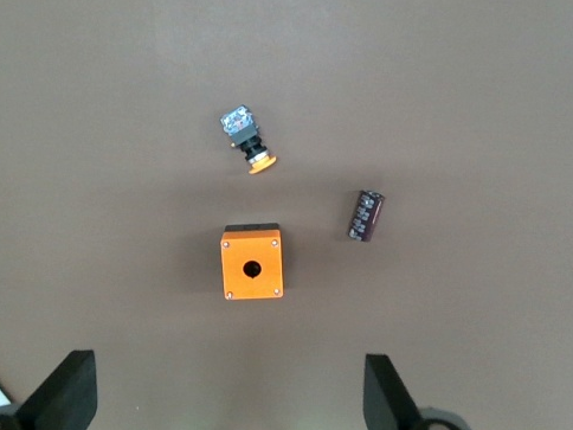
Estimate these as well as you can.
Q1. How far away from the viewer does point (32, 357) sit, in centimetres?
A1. 64.8

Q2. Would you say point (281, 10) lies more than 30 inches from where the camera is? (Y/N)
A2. N

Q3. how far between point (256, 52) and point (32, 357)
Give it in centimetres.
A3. 53.0

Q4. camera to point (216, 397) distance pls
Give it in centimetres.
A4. 67.7

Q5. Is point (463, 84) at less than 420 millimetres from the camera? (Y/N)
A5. N

